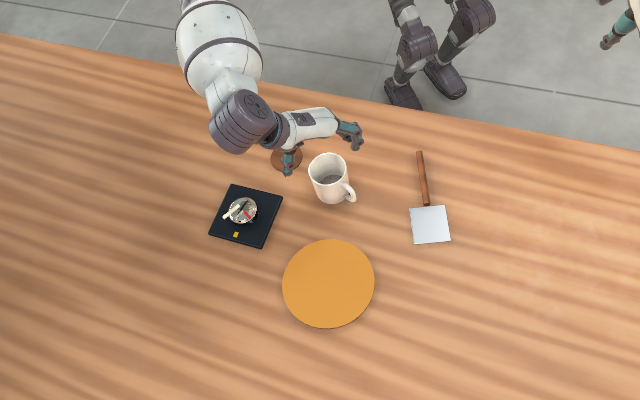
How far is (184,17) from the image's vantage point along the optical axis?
964mm

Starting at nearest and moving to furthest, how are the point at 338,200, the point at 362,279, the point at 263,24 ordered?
the point at 362,279
the point at 338,200
the point at 263,24

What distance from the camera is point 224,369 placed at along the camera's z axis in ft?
3.78

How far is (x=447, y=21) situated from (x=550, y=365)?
179.1cm

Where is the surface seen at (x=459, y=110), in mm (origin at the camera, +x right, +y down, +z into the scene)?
(559, -358, 2241)

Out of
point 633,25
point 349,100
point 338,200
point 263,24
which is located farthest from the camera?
point 263,24

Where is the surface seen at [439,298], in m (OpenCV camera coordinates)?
(0.246, 0.203, 1.152)

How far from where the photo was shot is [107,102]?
1.55m

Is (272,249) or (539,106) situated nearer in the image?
(272,249)

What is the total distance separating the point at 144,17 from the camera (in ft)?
9.14

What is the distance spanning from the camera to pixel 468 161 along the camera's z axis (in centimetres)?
128.9

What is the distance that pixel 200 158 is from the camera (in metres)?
1.41

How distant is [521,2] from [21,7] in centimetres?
252.7

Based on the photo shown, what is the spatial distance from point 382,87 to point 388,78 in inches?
4.53

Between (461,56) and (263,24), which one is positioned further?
(263,24)

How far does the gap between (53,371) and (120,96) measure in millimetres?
742

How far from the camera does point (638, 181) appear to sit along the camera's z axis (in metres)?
1.20

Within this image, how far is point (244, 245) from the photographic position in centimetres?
127.8

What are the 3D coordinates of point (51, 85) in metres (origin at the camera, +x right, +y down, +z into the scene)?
(-0.774, -0.330, 1.614)

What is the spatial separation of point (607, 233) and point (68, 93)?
142.8 centimetres

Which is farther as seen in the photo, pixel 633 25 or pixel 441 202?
pixel 441 202

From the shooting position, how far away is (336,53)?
248.1 cm

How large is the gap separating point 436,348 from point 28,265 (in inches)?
38.15
